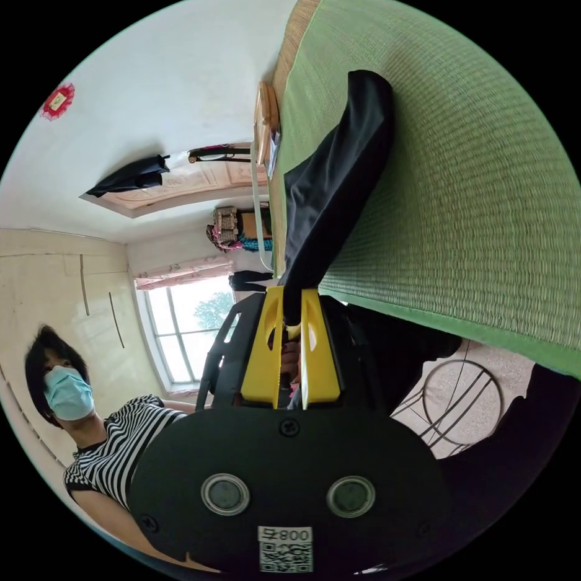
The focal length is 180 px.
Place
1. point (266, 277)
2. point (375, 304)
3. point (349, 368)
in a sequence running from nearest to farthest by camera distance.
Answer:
point (349, 368)
point (375, 304)
point (266, 277)

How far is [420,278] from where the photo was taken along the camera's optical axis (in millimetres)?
148

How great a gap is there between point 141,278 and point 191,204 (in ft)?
6.55

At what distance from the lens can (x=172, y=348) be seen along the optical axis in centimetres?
332.8

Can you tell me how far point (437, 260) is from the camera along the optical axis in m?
0.13

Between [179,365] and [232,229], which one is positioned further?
[179,365]

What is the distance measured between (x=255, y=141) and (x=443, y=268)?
121.5cm

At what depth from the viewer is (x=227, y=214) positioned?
87.08 inches

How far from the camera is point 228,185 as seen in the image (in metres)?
1.82

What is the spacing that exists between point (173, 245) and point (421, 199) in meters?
3.57

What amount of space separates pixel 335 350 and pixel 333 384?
0.02 metres

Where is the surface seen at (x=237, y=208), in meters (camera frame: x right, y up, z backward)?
(-0.785, 1.214, -2.354)

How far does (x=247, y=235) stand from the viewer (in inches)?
95.62

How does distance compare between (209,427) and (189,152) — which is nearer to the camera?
(209,427)

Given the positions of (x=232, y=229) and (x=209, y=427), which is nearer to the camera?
(x=209, y=427)

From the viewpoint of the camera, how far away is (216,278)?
3.18 metres

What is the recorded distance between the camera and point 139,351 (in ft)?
8.91

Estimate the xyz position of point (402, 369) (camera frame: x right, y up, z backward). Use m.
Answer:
(0.210, -0.148, -0.270)

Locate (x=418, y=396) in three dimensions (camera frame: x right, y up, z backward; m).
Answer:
(0.690, -0.564, -0.681)

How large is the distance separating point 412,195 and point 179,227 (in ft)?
10.93

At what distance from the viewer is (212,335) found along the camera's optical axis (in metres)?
3.41

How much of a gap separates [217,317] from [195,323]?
527 mm

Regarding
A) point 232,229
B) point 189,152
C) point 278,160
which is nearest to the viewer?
point 278,160
